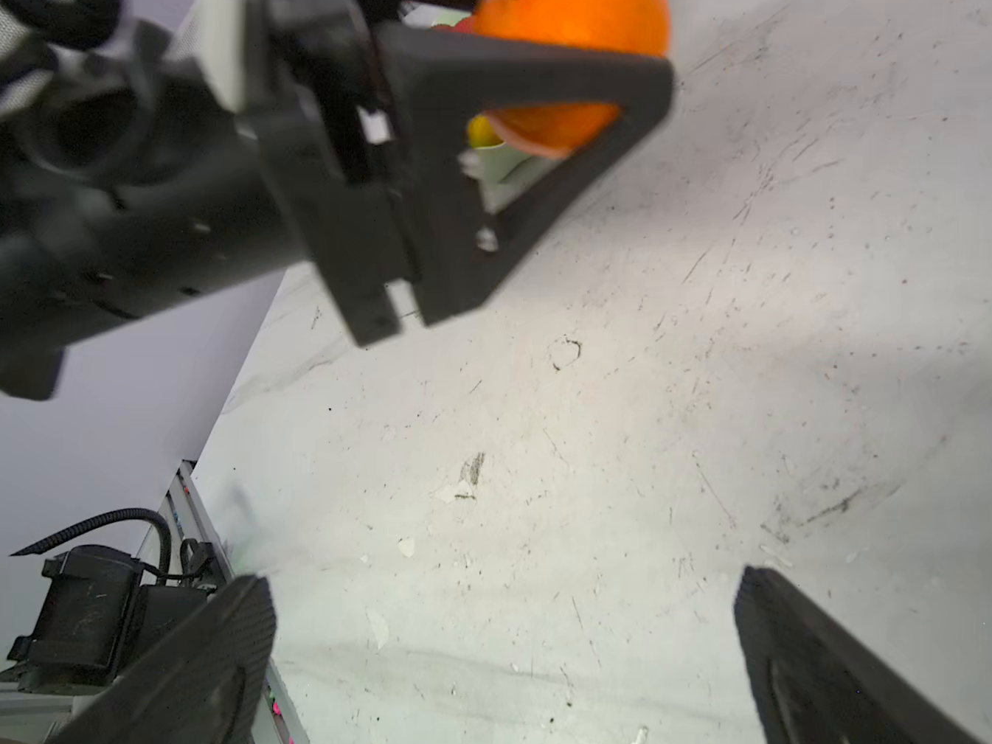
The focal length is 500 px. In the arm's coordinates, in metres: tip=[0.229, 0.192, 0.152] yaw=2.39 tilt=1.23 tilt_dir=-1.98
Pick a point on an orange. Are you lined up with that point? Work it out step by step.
Orange: at (588, 0)
Going straight down, the gripper lands at: (760, 640)
Gap right in the image ≈ 0.051 m (measured in the arm's xy plane; from this camera angle, the point appears left of the landing spot)
Gap up in the image ≈ 0.117 m
Image right, in the arm's axes = (cos(yaw), sin(yaw)) = (cos(2.39), sin(2.39)) = (-0.731, 0.683)
Image up, in the arm's axes = (-sin(yaw), cos(yaw)) = (-0.683, -0.731)
Move = gap right · image right + gap up · image up = 0.051 · (-0.731, 0.683) + 0.117 · (-0.683, -0.731) = (-0.117, -0.051) m
Goal = tip + move = (0.229, 0.192) + (-0.117, -0.051) = (0.112, 0.141) m
Distance to move = √((-0.117)² + (-0.051)²) = 0.128 m
Lined up (within 0.02 m)? 0.128 ≥ 0.02, so no
